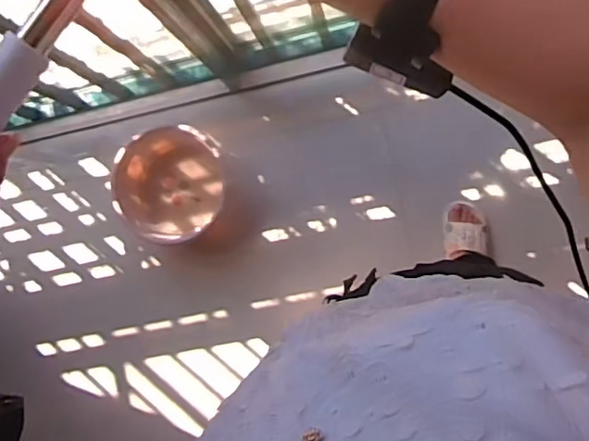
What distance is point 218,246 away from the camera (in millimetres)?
1453

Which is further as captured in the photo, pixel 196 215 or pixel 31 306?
pixel 31 306

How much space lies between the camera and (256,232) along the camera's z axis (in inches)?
56.78

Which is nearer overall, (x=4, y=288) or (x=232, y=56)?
(x=232, y=56)

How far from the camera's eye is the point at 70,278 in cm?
153.4

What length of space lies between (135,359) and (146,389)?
0.090m

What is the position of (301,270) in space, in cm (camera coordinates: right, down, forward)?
(1.8, 12.9, 144.2)

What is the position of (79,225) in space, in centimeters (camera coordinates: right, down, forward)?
(-59.6, 1.4, 153.2)

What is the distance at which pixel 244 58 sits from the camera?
4.463 ft

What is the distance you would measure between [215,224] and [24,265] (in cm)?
58.3

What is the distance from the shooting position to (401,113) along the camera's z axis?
4.484 feet

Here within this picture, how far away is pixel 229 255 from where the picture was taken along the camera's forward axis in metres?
1.457

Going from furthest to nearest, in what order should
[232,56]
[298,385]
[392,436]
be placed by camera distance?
1. [232,56]
2. [298,385]
3. [392,436]

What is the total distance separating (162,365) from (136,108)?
0.736 meters

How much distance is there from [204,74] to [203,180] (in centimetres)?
26.7

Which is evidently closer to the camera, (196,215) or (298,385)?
(298,385)

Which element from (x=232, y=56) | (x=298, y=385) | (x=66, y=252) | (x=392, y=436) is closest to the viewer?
(x=392, y=436)

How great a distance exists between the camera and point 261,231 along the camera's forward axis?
144.1 cm

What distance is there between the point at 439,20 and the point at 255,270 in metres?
1.210

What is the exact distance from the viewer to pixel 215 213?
55.55 inches

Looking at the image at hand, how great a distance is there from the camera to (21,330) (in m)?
1.587

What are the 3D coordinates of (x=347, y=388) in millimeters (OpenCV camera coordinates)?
(28, 90, 295)

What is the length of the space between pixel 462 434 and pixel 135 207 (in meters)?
1.304
